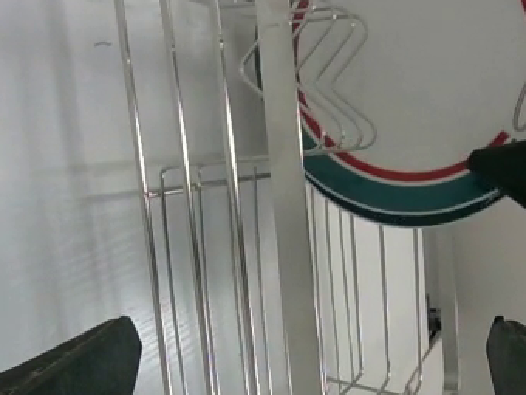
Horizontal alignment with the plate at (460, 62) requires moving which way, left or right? right
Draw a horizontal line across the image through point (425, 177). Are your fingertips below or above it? below
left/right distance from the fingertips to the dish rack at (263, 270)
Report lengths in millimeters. left: 44 millimeters
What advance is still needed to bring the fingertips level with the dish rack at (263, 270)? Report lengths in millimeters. 190 millimeters
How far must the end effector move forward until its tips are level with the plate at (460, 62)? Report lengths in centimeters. 26 centimeters
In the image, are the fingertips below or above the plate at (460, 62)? below
